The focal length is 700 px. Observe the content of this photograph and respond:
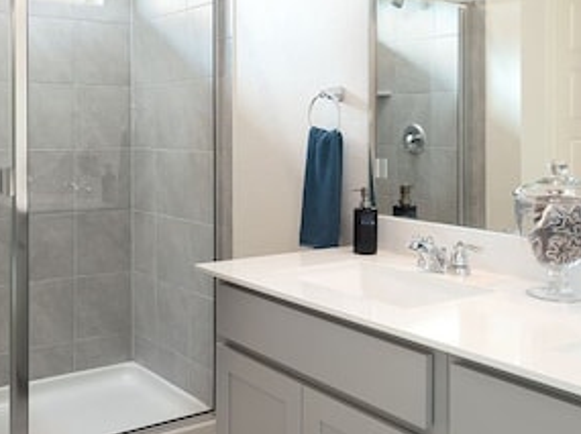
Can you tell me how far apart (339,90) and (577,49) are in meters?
0.84

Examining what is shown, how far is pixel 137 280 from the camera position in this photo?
11.2 ft

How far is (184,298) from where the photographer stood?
3.19 meters

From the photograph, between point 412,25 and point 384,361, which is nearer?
point 384,361

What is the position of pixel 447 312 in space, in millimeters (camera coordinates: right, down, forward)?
(330, 196, 1538)

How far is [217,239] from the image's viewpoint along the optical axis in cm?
299

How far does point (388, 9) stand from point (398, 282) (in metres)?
0.85

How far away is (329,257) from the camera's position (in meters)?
2.17

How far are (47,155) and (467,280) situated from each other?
188 cm

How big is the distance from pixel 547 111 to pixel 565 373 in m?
0.83

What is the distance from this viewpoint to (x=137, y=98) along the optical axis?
3.23m

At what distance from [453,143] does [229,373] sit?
90cm

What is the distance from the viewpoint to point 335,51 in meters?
2.34

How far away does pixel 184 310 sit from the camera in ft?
10.5

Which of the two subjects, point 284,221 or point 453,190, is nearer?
point 453,190

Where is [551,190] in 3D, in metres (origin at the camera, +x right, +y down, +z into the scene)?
(0.63, -0.07, 1.72)

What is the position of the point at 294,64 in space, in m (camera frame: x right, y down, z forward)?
(0.01, -0.56, 2.52)

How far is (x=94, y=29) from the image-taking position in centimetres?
311

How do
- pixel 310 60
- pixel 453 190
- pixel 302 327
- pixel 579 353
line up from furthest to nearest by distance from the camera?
pixel 310 60, pixel 453 190, pixel 302 327, pixel 579 353

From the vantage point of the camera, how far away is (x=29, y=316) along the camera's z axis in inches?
113

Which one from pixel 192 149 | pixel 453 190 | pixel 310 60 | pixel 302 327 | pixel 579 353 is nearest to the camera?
pixel 579 353

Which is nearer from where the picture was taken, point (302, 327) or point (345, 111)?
point (302, 327)

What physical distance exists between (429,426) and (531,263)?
663 mm
